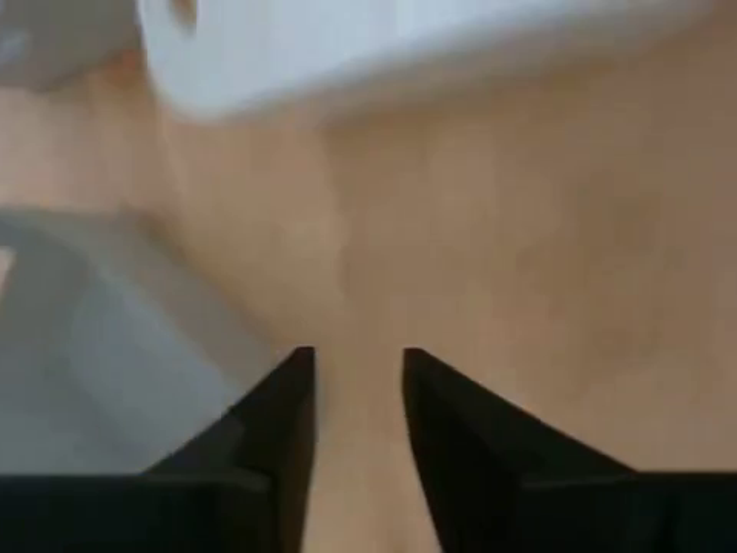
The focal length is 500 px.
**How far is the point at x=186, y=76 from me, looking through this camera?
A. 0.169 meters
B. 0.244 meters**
A. 0.169 meters

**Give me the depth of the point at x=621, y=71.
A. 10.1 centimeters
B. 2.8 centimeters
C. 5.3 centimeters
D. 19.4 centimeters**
D. 19.4 centimeters

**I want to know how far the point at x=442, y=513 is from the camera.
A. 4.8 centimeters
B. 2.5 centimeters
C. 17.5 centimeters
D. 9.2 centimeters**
D. 9.2 centimeters

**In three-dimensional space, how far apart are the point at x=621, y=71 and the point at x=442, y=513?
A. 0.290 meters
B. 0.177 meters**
B. 0.177 meters

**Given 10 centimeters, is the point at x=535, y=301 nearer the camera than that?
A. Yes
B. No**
B. No

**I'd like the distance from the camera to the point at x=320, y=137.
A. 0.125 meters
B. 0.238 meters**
B. 0.238 meters

